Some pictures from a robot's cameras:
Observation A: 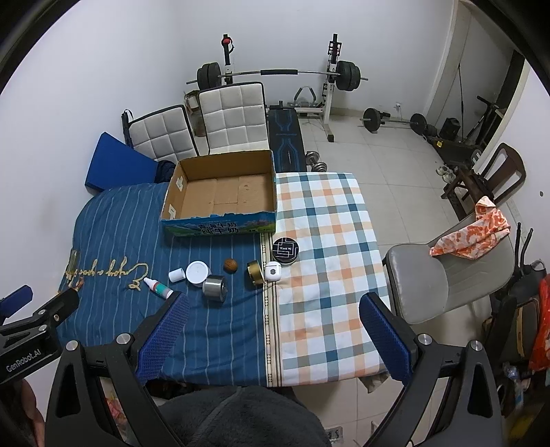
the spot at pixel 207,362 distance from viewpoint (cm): 45.4
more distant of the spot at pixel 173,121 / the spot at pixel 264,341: spot at pixel 173,121
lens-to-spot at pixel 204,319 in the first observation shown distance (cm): 51.3
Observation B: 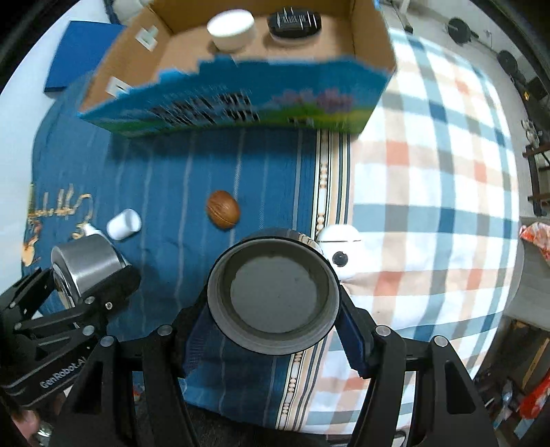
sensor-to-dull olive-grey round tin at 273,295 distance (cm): 9.4
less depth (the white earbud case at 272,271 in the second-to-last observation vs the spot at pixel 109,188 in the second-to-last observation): white earbud case at 272,271 in the second-to-last observation
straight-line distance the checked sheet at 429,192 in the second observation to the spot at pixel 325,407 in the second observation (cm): 30.5
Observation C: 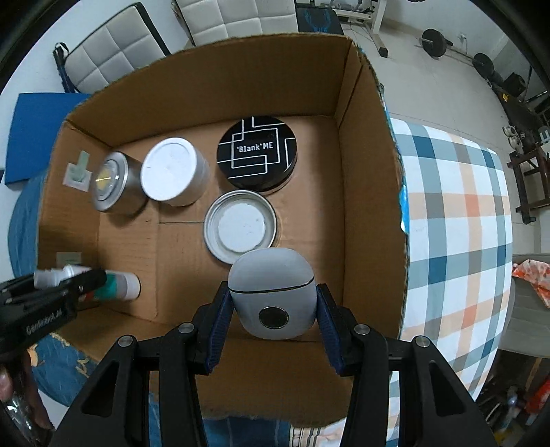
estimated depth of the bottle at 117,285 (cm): 16.9
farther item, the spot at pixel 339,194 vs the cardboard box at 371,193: spot at pixel 339,194
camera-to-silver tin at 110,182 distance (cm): 16.6
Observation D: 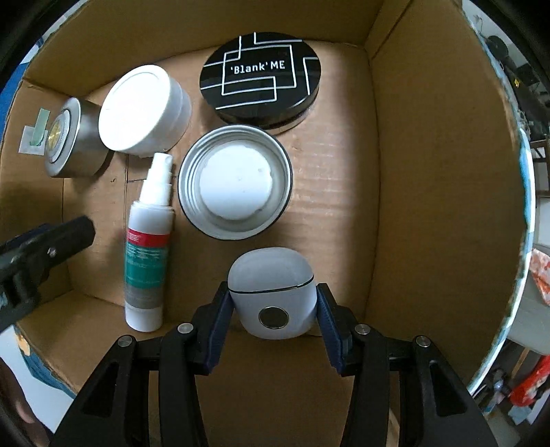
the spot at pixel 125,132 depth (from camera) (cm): 10.0
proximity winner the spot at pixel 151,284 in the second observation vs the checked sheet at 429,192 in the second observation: checked sheet at 429,192 in the second observation
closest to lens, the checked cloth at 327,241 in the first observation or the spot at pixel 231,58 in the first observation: checked cloth at 327,241 in the first observation
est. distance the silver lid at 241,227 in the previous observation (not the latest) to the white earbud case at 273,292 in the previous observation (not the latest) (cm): 9.5
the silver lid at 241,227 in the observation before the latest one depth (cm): 17.6
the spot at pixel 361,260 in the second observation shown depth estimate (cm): 20.2
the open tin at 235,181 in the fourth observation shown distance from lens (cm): 11.1
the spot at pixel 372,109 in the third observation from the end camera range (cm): 13.7
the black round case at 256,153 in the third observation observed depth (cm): 17.3
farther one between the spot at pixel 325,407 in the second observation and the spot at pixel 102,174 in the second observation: spot at pixel 102,174 in the second observation
